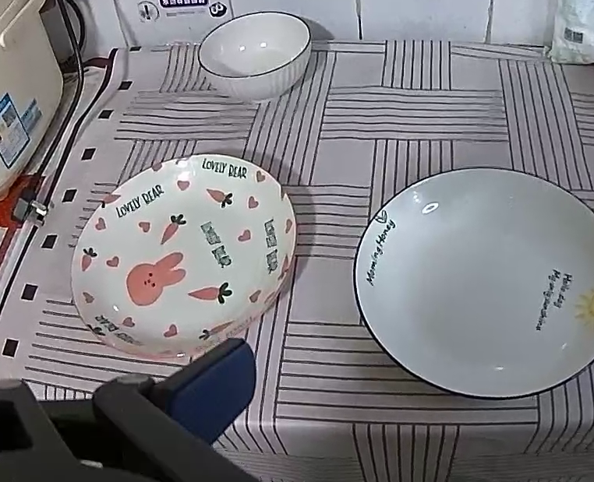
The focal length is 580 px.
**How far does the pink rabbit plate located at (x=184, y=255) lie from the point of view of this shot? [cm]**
49 centimetres

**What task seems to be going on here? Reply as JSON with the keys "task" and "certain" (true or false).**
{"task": "picking up or arranging dishes on a table with a gripper", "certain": false}

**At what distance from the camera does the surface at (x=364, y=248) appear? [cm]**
44 centimetres

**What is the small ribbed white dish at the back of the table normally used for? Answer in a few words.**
Holding food or soup

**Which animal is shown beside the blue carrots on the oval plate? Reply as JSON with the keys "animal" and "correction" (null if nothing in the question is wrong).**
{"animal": "rabbit", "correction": "The carrots are pinkish-red with green tops, not blue."}

